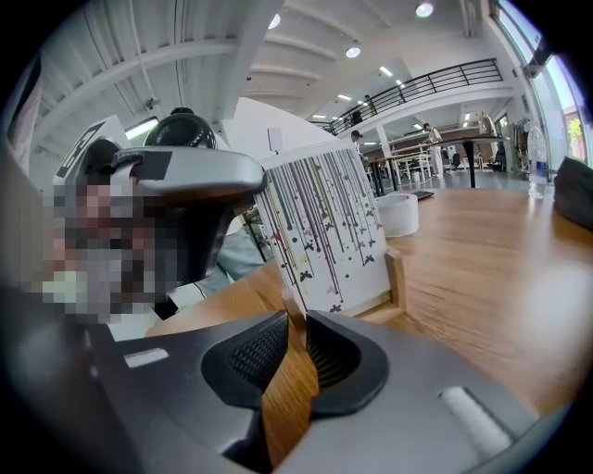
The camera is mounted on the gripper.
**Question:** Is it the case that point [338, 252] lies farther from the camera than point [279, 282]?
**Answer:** nope

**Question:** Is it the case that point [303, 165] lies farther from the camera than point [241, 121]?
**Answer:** nope

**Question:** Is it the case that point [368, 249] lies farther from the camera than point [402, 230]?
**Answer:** nope

